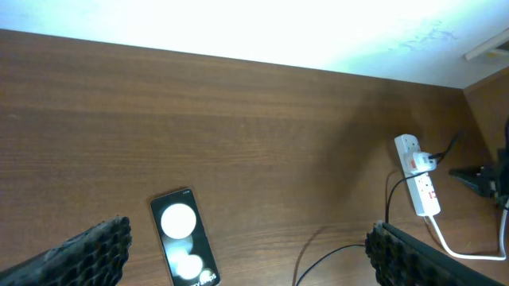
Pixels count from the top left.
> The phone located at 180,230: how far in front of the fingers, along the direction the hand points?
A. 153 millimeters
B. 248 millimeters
B
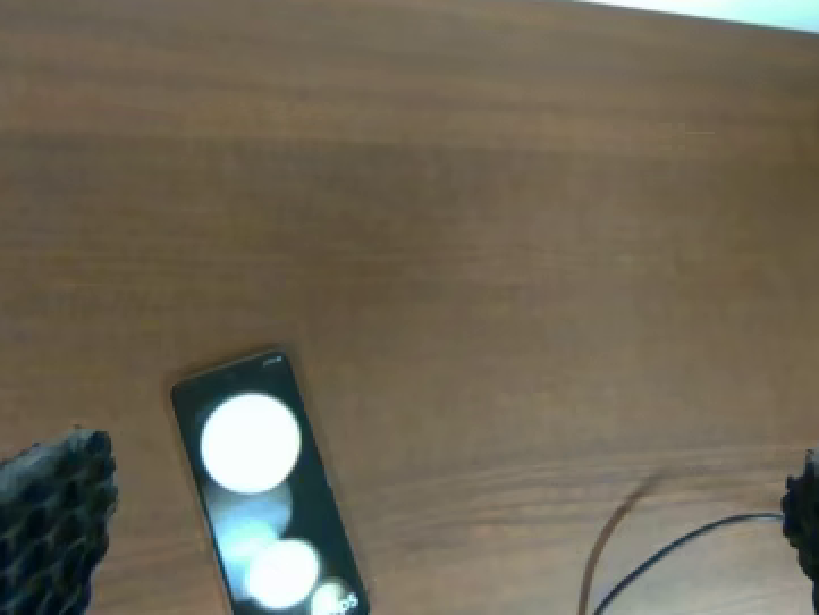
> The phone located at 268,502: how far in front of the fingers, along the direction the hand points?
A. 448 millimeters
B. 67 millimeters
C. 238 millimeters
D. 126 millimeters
C
